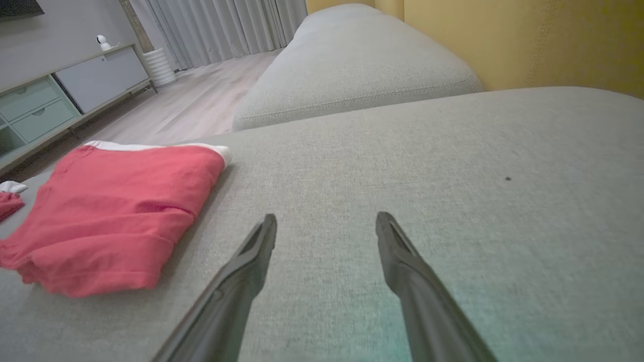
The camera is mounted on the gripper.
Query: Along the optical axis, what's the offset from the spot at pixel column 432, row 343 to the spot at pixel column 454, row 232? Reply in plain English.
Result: 3.9 in farther.
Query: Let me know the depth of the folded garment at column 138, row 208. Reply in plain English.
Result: Around 7.1 in.
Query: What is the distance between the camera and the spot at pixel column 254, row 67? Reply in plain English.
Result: 100.6 in or so.
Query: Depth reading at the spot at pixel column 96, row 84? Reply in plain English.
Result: Somewhere near 76.0 in.
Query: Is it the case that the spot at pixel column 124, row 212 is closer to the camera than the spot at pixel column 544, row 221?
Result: Nope.
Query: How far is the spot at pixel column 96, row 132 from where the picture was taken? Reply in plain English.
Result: Around 77.0 in.
